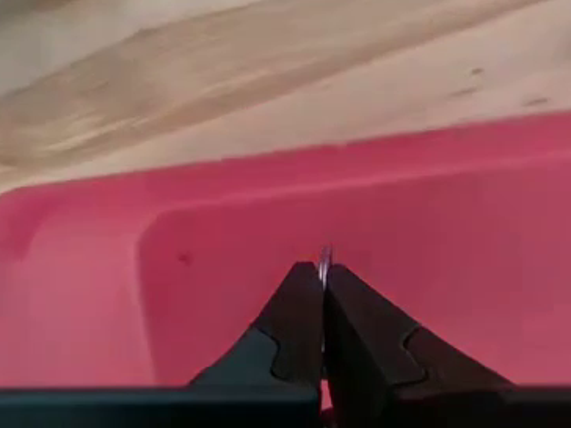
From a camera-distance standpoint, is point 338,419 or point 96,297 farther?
point 96,297

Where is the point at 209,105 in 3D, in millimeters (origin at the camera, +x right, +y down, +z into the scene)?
(-24, -34, 156)

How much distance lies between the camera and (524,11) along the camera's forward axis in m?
0.144

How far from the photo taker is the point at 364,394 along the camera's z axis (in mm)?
73

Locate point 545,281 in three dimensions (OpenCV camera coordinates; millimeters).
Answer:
(75, 20, 149)

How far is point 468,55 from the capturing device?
5.77 inches

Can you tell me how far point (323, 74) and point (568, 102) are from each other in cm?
7.0

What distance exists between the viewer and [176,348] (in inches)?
6.25

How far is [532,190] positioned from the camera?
147mm

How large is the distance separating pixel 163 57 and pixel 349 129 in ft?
0.203

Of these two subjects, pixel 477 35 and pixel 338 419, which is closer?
pixel 338 419

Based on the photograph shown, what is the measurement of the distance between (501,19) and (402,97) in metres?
0.035

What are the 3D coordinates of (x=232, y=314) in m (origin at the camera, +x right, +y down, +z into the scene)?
(-0.017, 0.031, 0.159)

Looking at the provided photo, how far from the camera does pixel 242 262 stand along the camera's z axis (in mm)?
158

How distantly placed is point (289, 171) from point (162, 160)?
0.133ft

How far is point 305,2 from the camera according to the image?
15.1 centimetres

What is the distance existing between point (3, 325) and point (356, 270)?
0.117 m

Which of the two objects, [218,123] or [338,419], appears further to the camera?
[218,123]

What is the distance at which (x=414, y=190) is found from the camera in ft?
0.495

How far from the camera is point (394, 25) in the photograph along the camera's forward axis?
0.148 metres
